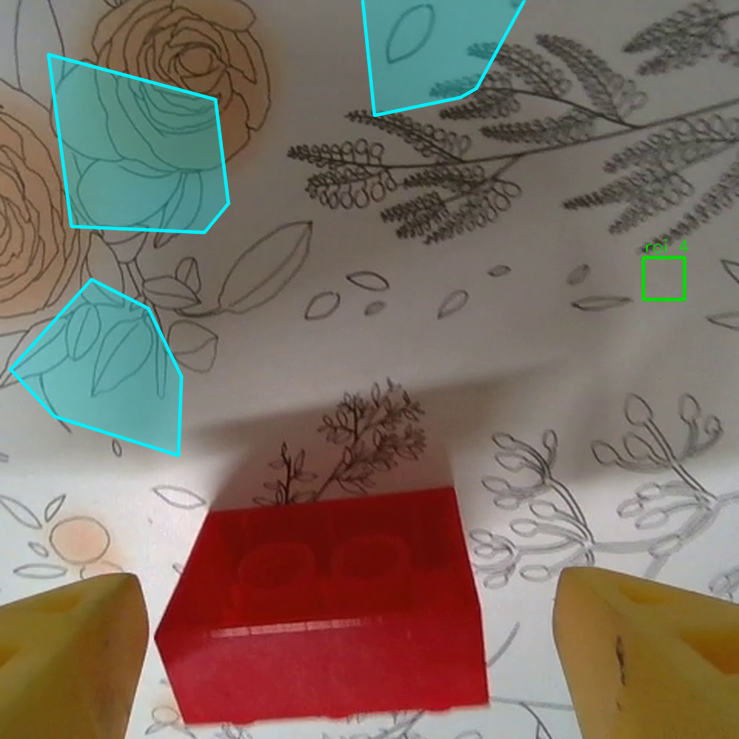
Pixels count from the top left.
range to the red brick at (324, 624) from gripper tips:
0.3 in.
